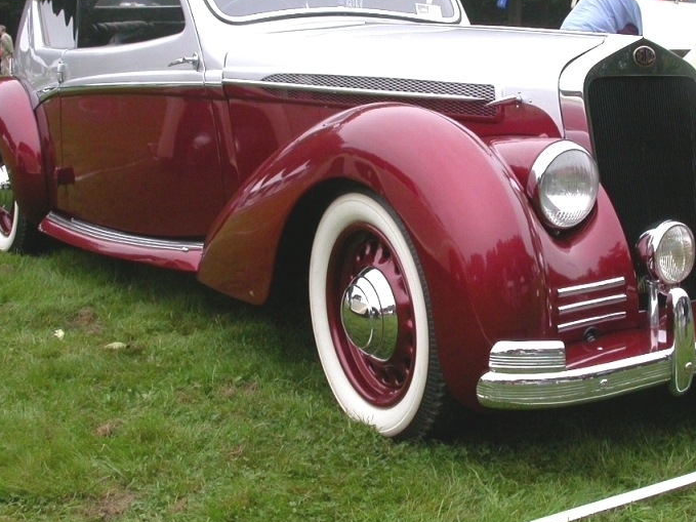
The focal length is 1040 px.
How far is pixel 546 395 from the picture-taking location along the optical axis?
2.65m

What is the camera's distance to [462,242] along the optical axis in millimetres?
2769

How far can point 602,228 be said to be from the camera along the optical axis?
2950 mm

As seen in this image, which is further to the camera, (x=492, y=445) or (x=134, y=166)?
(x=134, y=166)

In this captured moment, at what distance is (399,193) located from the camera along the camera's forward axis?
9.65 feet

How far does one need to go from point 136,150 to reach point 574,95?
2.29 metres

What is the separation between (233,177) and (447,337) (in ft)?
5.69

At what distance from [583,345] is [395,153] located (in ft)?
2.51

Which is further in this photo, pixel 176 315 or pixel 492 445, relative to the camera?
pixel 176 315

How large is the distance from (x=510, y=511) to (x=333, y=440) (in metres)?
0.68

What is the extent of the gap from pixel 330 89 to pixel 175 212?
1.14m

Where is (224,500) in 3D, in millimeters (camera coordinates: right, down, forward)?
(-325, 638, 2820)

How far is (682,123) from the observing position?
132 inches

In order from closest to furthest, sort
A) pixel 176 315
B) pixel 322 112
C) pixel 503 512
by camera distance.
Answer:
1. pixel 503 512
2. pixel 322 112
3. pixel 176 315

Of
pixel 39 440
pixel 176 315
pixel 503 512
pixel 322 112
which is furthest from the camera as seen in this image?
pixel 176 315

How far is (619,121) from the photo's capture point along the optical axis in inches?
128

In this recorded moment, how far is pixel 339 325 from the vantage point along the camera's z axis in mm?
3444

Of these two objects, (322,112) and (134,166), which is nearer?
(322,112)

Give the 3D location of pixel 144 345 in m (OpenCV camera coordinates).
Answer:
(-0.81, 0.34, 4.24)

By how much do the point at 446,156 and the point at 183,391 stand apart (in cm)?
141

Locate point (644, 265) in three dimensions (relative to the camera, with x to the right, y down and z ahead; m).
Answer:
(0.89, 0.01, 3.07)

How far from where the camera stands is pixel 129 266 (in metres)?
5.58

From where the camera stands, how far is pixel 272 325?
439 cm
